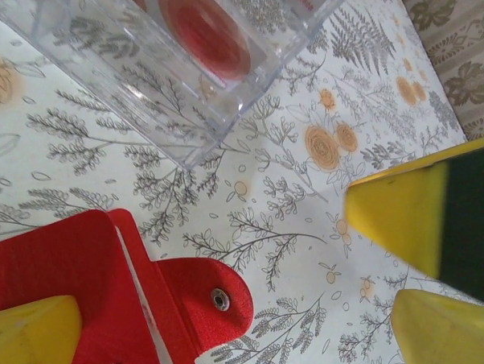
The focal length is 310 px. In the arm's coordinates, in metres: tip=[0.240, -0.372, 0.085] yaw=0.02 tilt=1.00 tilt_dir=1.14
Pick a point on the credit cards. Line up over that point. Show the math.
Credit cards: at (42, 266)
Going straight down, the gripper lands at: (160, 315)
Gap right in the image ≈ -0.051 m
Gap up in the image ≈ 0.013 m
Image right, in the arm's axes = (cos(yaw), sin(yaw)) = (cos(0.02), sin(0.02)) = (1.000, 0.020)
Image up, in the arm's axes = (-sin(yaw), cos(yaw)) = (-0.020, 1.000)
Move = gap right * image right + gap up * image up = -0.051 * (1.000, 0.020) + 0.013 * (-0.020, 1.000) = (-0.051, 0.012) m
New position = tip + move = (0.240, -0.372) + (-0.051, 0.012) = (0.189, -0.360) m
Distance to move = sqrt((-0.051)^2 + 0.012^2) = 0.052 m
Lined up to begin with (within 0.02 m)? 0.052 >= 0.02, so no
